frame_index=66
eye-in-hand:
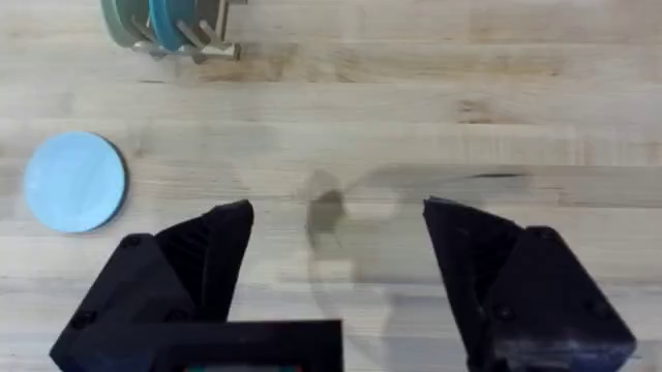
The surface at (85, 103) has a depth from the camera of 440mm.
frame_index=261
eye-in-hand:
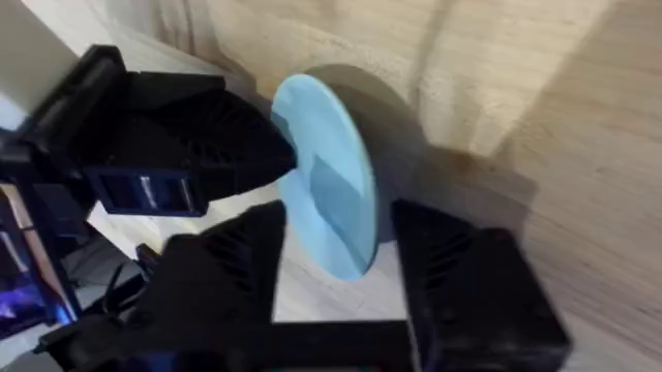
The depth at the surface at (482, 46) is 154mm.
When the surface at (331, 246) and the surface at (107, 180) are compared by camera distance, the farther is the surface at (331, 246).
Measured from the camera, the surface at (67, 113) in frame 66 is 440mm away.
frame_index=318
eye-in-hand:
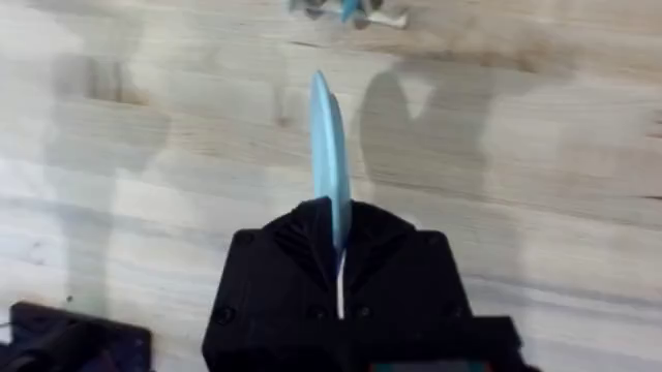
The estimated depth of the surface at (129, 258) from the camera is 483mm.
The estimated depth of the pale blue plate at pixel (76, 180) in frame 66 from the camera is 431mm.
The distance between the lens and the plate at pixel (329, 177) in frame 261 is 210mm.
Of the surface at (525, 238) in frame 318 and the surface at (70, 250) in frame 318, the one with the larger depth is the surface at (70, 250) in frame 318.
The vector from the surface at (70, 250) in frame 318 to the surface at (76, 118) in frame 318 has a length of 175mm.
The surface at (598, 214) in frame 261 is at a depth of 156mm.
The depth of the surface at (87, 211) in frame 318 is 478mm.
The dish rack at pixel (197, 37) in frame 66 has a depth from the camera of 400mm.
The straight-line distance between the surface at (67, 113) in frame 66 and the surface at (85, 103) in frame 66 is 23mm.
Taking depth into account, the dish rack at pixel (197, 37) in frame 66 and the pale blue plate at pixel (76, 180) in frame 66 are 216mm apart.
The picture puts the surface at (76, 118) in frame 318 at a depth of 455mm.
